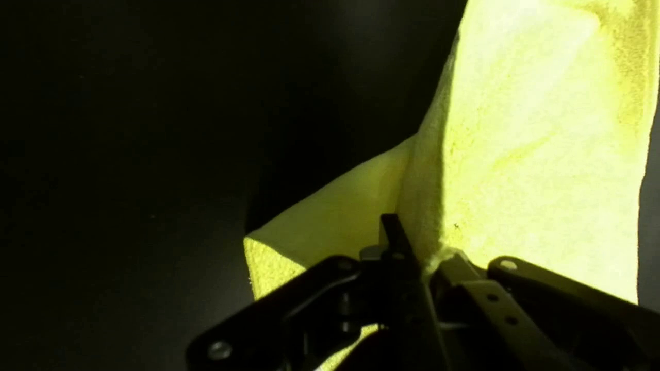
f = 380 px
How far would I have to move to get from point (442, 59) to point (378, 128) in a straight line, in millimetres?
They're about 66 mm apart.
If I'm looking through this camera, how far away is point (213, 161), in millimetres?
About 268 mm from the camera.
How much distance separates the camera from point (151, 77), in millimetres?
The depth is 253 mm.
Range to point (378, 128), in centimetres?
The camera is 27.4 cm from point (378, 128).
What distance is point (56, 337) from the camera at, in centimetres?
Close to 28.3 cm.
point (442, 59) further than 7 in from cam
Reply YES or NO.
YES
